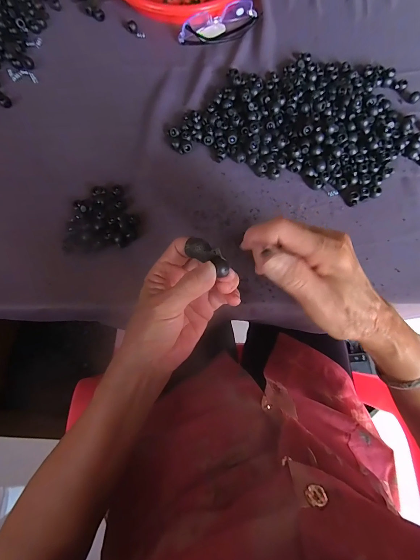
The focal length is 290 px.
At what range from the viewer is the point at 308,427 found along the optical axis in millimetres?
318

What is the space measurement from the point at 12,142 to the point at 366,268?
0.51 meters

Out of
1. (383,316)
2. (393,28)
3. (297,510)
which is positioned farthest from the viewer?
(393,28)

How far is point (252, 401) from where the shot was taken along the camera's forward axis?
31.4 centimetres

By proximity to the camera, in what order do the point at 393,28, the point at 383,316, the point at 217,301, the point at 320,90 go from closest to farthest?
1. the point at 383,316
2. the point at 217,301
3. the point at 320,90
4. the point at 393,28

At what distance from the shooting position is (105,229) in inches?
13.98

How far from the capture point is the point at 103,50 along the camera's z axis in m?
0.45

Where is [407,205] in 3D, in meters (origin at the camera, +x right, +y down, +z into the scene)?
(0.264, -0.099, 0.381)

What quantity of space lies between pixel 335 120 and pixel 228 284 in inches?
12.68

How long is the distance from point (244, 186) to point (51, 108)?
1.013ft

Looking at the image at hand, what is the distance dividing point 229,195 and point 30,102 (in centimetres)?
32.6

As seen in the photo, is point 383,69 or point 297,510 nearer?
point 297,510

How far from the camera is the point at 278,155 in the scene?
38.5cm

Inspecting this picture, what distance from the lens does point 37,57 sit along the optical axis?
433 millimetres

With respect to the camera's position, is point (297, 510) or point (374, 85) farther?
point (374, 85)

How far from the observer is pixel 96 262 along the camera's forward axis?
354mm

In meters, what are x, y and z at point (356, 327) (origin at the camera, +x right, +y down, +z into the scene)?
(0.111, 0.036, 0.217)

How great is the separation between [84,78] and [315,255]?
459mm

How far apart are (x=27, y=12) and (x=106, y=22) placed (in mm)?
121

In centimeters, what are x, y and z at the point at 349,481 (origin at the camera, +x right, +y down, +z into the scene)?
(12.6, 18.3, 25.9)

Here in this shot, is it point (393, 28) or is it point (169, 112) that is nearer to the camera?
point (169, 112)

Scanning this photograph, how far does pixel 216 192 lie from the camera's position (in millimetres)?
382

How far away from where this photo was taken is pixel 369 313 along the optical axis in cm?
21.8
